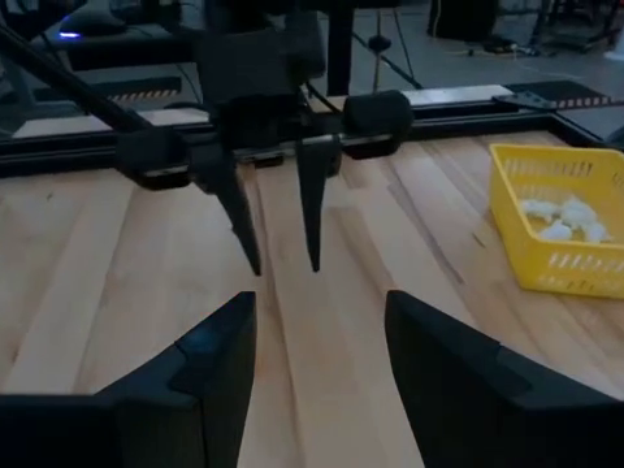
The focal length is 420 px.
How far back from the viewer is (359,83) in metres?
2.996

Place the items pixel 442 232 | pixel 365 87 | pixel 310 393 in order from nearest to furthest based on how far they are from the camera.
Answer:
pixel 310 393 < pixel 442 232 < pixel 365 87

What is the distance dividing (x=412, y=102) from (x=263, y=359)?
0.487 m

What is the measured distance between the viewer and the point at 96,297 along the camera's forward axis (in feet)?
1.042

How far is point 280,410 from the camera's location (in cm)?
24.7

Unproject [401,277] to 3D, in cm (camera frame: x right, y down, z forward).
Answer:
(7.0, 3.5, 34.4)

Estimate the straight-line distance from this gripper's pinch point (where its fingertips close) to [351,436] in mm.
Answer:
159

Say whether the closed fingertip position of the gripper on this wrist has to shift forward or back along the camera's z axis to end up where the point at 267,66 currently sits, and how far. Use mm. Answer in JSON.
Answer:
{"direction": "forward", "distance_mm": 110}

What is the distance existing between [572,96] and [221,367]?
11.184ft

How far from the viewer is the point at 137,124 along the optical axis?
46.4cm

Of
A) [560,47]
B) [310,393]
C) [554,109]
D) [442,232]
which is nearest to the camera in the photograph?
[310,393]

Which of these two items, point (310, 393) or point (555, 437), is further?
point (310, 393)

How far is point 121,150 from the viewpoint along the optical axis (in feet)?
0.859

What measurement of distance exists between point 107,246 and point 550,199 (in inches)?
16.41

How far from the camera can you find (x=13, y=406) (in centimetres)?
3.3

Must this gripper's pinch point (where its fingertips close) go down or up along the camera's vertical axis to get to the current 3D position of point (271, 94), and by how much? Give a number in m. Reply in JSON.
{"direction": "up", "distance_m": 0.093}

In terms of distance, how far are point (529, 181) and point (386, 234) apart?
15.2 cm

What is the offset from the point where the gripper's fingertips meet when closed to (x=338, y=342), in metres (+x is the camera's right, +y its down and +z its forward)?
(0.016, 0.055, 0.180)

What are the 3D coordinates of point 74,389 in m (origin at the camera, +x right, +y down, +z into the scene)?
(-0.149, 0.098, 0.253)

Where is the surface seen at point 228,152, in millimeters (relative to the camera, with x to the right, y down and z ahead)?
(-54, -52, 268)

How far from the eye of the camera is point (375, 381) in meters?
0.265

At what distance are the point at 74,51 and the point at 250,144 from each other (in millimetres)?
715

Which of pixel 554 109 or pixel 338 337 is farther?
pixel 554 109

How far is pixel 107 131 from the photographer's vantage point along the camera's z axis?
0.516 meters

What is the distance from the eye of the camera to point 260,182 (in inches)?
18.22

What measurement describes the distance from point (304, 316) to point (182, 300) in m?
0.094
